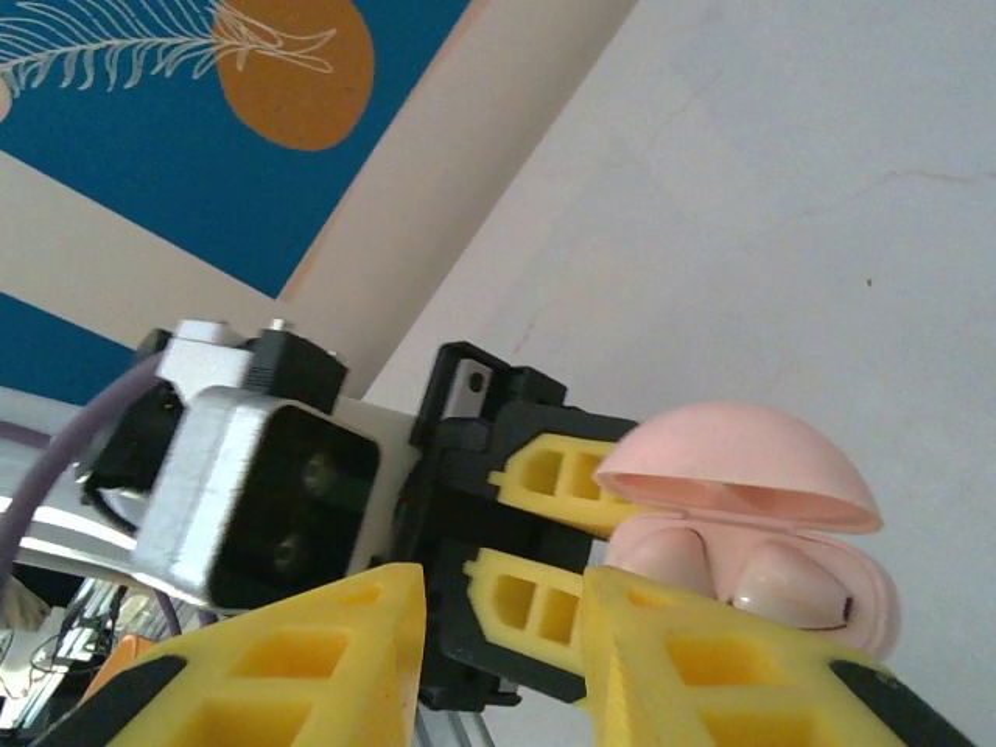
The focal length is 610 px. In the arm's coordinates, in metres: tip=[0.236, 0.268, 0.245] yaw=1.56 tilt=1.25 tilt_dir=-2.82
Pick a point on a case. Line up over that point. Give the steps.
Case: pixel (738, 473)
Going straight down, the gripper lands at: (940, 741)
Gap right in the picture: about 0.034 m, ignoring height (the point only appears left of the landing spot because of the viewpoint)
Gap up in the picture: about 0.015 m
Picture right, in the arm's axes = (cos(yaw), sin(yaw)) = (cos(1.56), sin(1.56)) = (0.011, 1.000)
Picture up, in the arm's axes = (-sin(yaw), cos(yaw)) = (-1.000, 0.011)
Move = gap right * picture right + gap up * picture up = 0.034 * (0.011, 1.000) + 0.015 * (-1.000, 0.011) = (-0.015, 0.034) m
Target = tip + move = (0.236, 0.268) + (-0.015, 0.034) = (0.221, 0.302) m
Distance to move = sqrt((-0.015)^2 + 0.034^2) = 0.037 m
Already lined up (within 0.02 m)? 0.037 >= 0.02, so no
